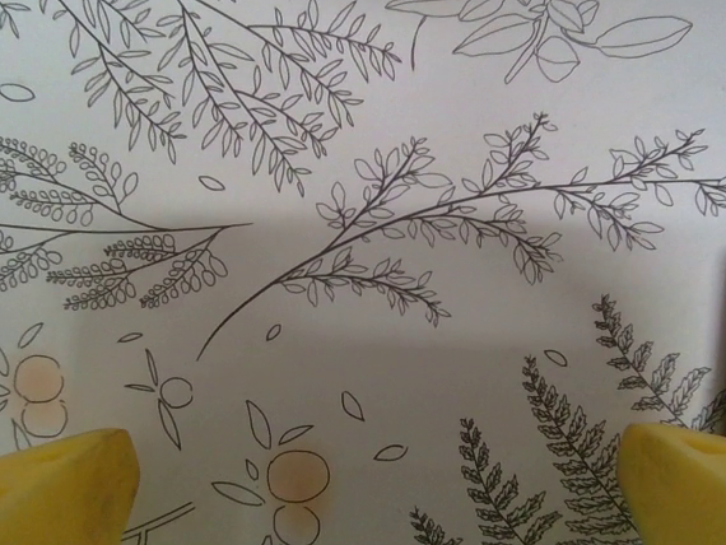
pixel [1, 75] further than 0.2 m from cam
Reply YES or NO.
NO
Please tell me the depth of pixel [321, 532] as seen from the camera.
0.101 m
How far back from the lens is pixel [562, 212]?
0.102 m
